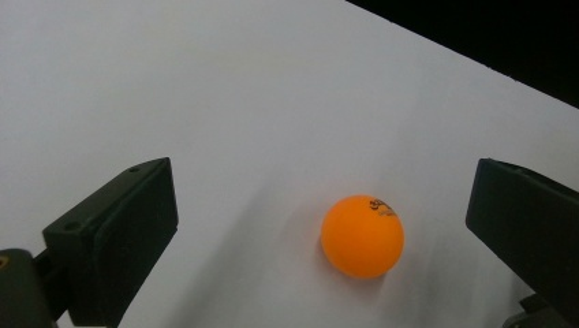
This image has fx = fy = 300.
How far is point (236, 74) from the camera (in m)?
0.212
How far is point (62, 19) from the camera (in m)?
0.209
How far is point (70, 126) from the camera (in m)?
0.171
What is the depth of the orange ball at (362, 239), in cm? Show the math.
Physical span ≈ 3.8 cm
Opposite edges: (362, 196), (362, 278)
Apparent span = 278 − 196 = 82 px
Distance from the camera = focal length × physical span / apparent span = 300 × 3.8 / 82 = 13.9 cm
